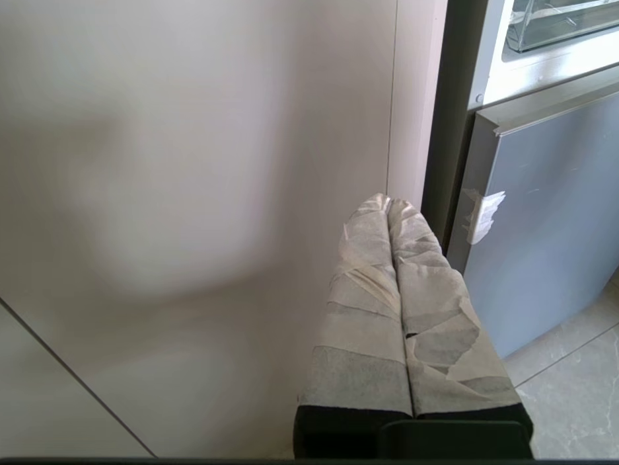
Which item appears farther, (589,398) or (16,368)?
(589,398)

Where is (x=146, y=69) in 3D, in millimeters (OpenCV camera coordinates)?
(-134, -134, 373)

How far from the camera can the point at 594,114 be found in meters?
0.569

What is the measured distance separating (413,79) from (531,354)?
37.35 inches

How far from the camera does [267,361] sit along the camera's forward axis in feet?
2.439

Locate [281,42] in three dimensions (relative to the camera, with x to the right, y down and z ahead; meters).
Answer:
(-0.025, -0.175, 0.406)

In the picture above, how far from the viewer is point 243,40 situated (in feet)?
1.281

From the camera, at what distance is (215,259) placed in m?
0.543

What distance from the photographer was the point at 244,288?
0.599 m

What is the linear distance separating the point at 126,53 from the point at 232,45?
8.6cm

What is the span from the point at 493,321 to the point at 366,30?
0.682 metres

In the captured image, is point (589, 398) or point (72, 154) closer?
point (72, 154)

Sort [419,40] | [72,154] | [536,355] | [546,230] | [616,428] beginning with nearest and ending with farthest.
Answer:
[72,154] < [419,40] < [546,230] < [616,428] < [536,355]

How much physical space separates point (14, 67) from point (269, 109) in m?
0.204

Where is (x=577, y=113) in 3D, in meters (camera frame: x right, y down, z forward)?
(0.354, -0.158, 0.549)

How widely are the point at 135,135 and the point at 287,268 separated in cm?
27.8

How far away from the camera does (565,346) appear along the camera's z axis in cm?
114.1

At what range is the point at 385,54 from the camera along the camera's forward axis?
1.521 ft

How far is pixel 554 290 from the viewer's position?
944mm

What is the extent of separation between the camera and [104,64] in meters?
0.359

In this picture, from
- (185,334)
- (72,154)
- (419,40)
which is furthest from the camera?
(185,334)

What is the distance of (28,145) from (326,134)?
27.7 centimetres

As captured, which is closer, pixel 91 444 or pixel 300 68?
pixel 300 68
